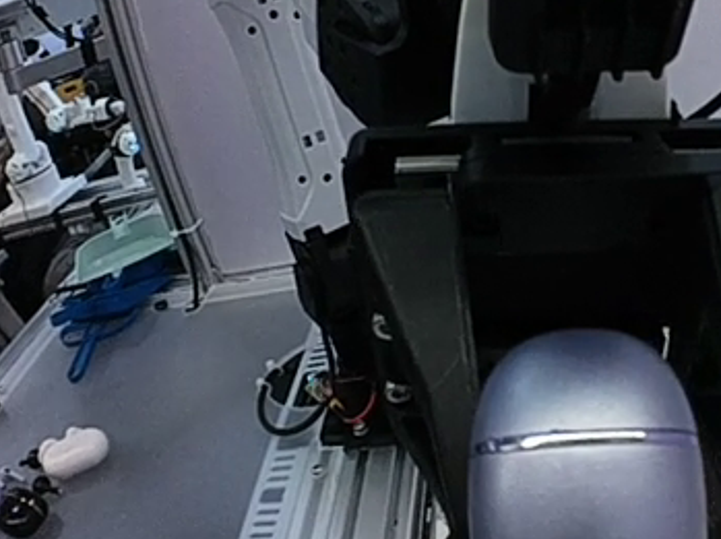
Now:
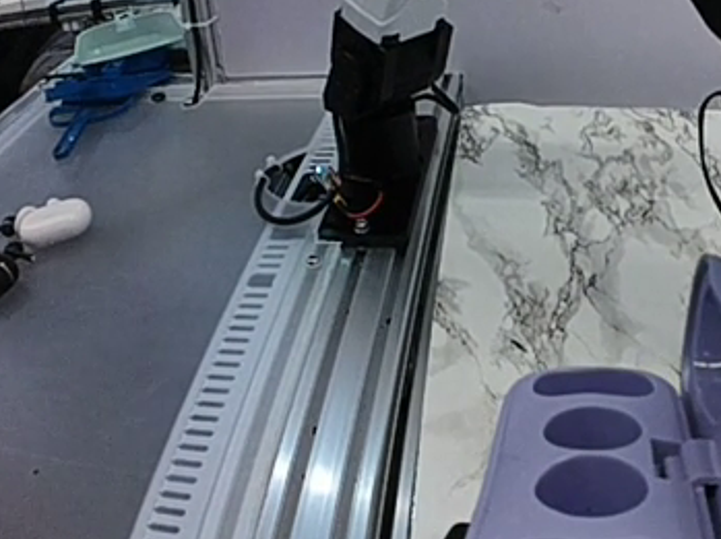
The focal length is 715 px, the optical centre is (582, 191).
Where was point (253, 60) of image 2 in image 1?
[245, 255]
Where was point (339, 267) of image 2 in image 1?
[344, 472]
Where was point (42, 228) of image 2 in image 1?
[64, 460]
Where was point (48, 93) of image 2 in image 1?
[54, 318]
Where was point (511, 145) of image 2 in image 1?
hidden
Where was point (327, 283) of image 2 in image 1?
[333, 492]
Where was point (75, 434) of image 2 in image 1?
out of view
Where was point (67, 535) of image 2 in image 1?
out of view
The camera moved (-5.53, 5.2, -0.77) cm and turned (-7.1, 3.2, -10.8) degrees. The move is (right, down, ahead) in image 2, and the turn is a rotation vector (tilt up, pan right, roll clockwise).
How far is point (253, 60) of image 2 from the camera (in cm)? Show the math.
Same point in image 1: (245, 255)
Lens distortion: too large to triangulate
Estimated depth ≈ 73.6 cm
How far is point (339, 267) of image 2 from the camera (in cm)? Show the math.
Same point in image 1: (344, 472)
Lens distortion: too large to triangulate
Estimated depth ≈ 48.0 cm
